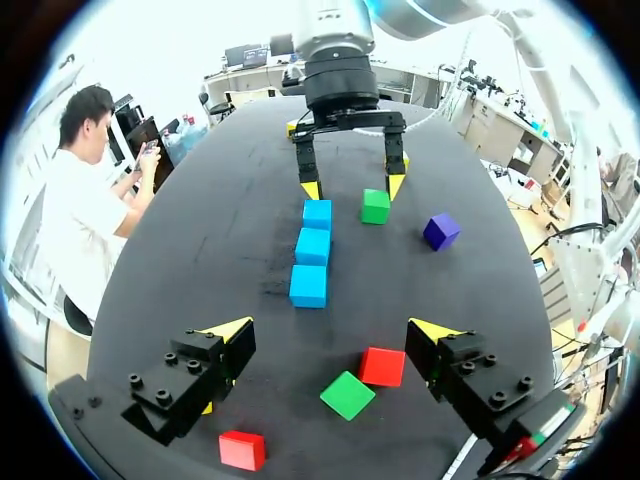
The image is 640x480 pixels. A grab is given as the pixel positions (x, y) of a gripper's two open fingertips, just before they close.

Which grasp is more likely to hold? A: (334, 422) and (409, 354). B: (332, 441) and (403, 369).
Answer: A

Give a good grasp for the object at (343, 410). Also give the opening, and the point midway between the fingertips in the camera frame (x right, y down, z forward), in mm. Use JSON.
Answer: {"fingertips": [[345, 348], [372, 415]], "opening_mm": 68, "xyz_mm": [25, 117, 148]}

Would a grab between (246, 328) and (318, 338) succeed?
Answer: No

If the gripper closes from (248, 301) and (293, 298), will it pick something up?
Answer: No

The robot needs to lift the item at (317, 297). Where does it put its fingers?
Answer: [[283, 289], [337, 291]]

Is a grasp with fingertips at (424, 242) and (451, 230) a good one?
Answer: Yes

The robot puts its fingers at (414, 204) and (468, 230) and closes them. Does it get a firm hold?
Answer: No

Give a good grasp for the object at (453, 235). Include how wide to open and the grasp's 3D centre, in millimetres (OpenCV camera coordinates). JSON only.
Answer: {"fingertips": [[418, 215], [451, 263]], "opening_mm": 78, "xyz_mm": [129, -8, 237]}

